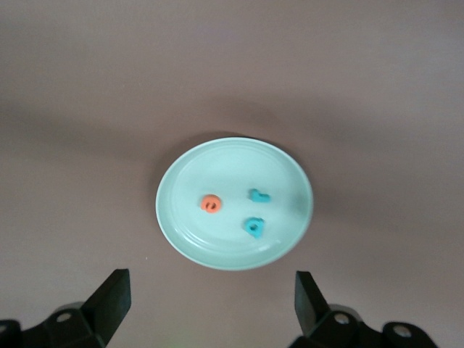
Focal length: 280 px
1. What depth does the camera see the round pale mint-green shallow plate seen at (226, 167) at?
35.5 cm
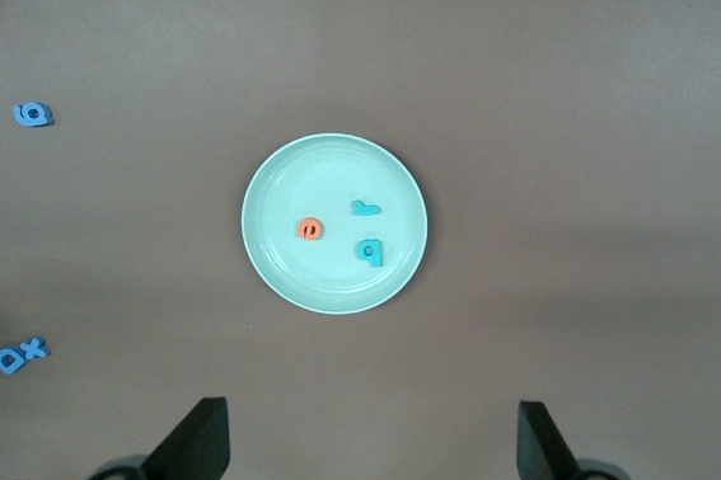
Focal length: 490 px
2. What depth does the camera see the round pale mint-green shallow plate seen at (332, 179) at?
53.5 cm
